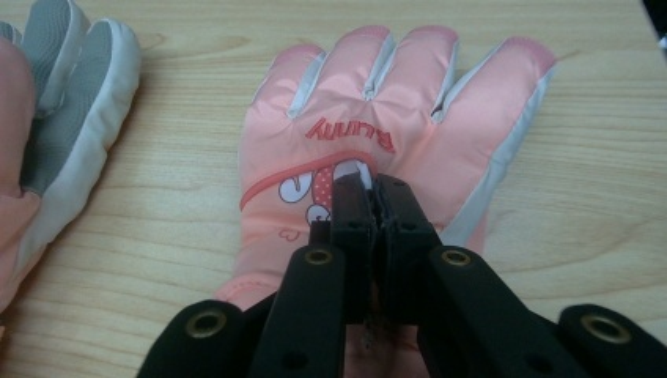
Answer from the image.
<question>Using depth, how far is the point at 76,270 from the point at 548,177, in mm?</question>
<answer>209 mm</answer>
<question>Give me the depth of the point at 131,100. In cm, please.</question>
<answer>16.9 cm</answer>
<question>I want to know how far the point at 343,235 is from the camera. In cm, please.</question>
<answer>7.7 cm</answer>
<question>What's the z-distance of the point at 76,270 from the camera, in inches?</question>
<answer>5.6 in</answer>
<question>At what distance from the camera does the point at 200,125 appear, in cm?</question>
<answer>17.2 cm</answer>
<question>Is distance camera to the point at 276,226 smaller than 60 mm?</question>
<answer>Nope</answer>
